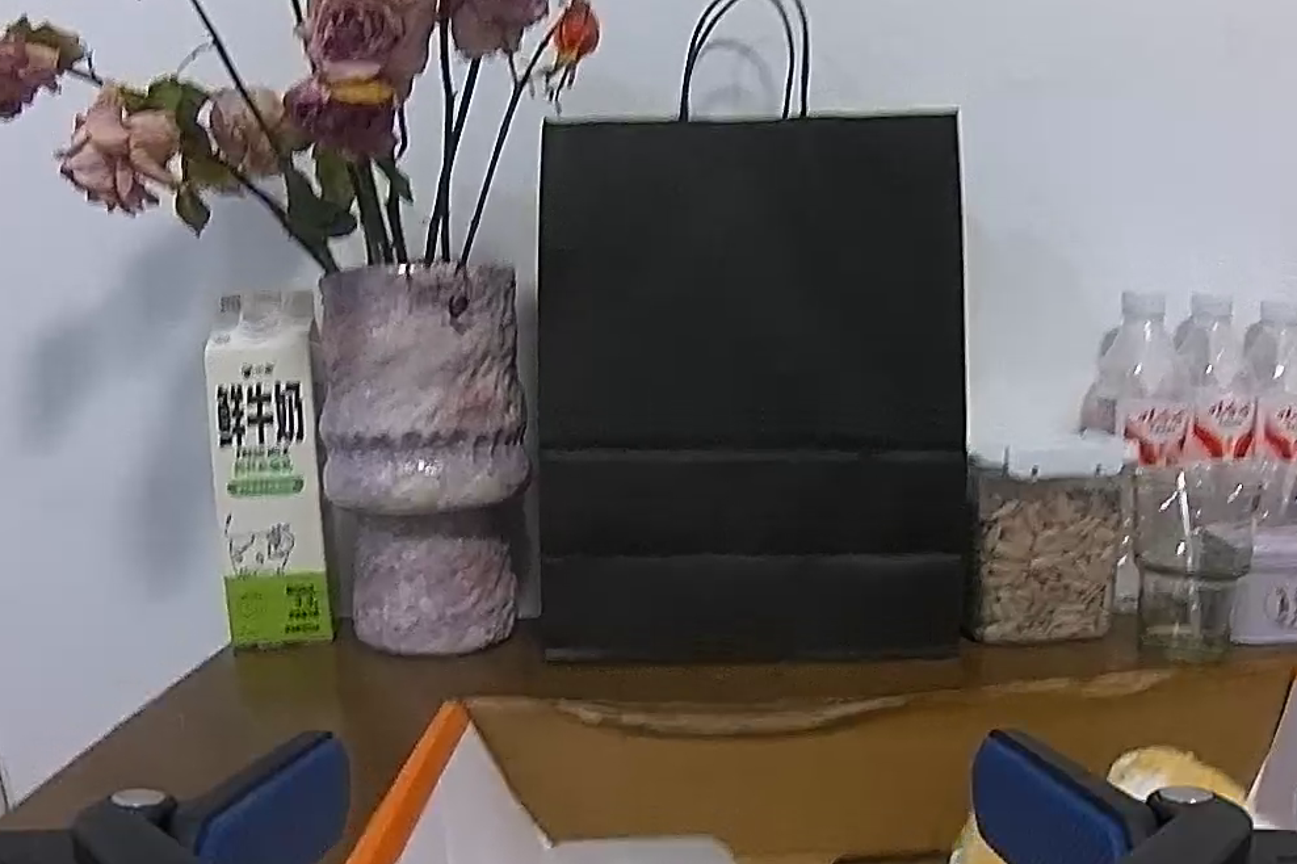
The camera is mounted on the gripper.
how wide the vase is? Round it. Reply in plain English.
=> Something like 13 centimetres.
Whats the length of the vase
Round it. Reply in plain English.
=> Roughly 24 centimetres.
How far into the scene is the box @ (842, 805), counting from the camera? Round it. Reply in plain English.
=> 34 centimetres, roughly.
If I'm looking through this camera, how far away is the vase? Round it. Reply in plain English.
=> It's 56 centimetres away.
